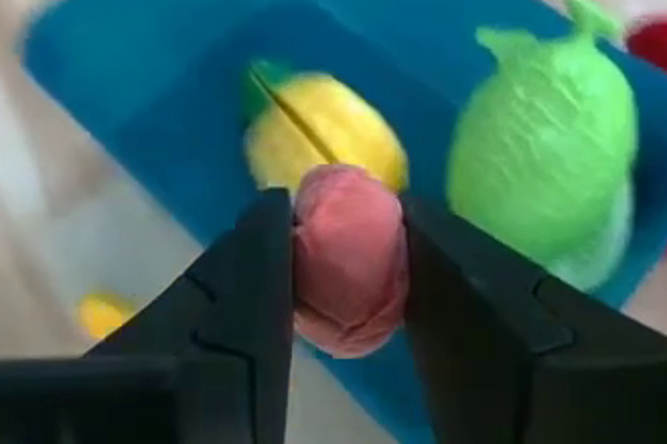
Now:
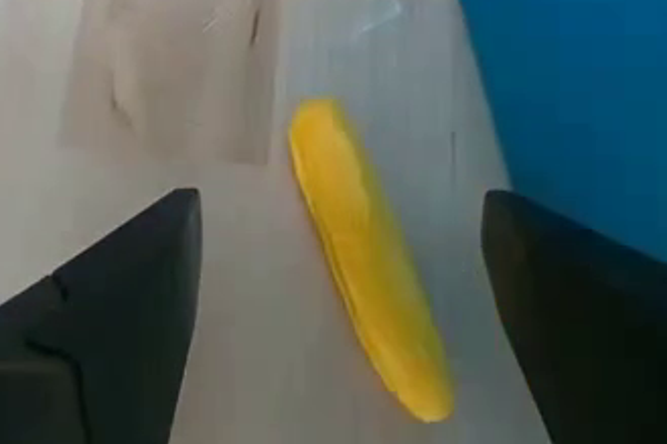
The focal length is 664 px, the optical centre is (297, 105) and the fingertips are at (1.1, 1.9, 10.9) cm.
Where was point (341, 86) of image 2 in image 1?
[100, 273]
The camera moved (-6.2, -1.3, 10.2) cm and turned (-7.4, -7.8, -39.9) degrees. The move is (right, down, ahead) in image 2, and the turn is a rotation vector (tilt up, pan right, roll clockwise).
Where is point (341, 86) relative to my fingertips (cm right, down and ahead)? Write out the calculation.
In image 1: (100, 273)
Lens distortion: small
Without the rotation = (100, 273) rotated by (7.4, 7.8, 39.9) degrees = (160, 59)
Parallax in x = 160 - 341 = -181 px
Pixels from centre = 160 - 297 = -137 px
Depth = (focal length * move right - pixels from centre * move ahead) / parallax = (664 * (-6.2) - (-137) * 10.2) / (-181) = (-4116.8 - (-1397.4)) / (-181) = -2719.4 / (-181) = 15.0 cm
Right of the camera = (x - centre x) * depth / focal length = (341 - 297) * 15.0 / 664 = 1.0 cm
Down from the camera = (y - centre y) * depth / focal length = (86 - 105) * 15.0 / 664 = -0.4 cm
Offset = (right, down, depth) - fingertips = (1.0, -0.4, 15.0) - (1.1, 1.9, 10.9) = (-0.1, -2.3, 4.1) cm
Between the fingers? no
